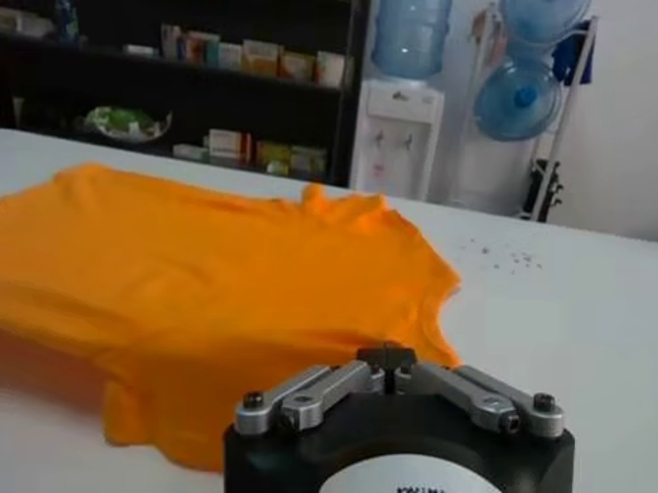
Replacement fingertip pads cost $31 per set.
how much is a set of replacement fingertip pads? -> $31 per set
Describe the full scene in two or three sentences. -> A black gripper with silver linkages is at the bottom of the frame, with its closed tip at the edge of a piece of orange fabric over a white table. Behind the table there's a dark shelf unit with small boxes and other items on it. To the right of the shelves are a white water dispenser and some large blue water bottles, with a few small dark specks on the tabletop.
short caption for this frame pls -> Gripper holding orange fabric over a white table
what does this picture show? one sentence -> A wrist camera view of a gripper at the edge of an orange piece of fabric on a white table, with shelves and a water dispenser in the background.
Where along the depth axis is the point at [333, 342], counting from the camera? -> 1.2 feet
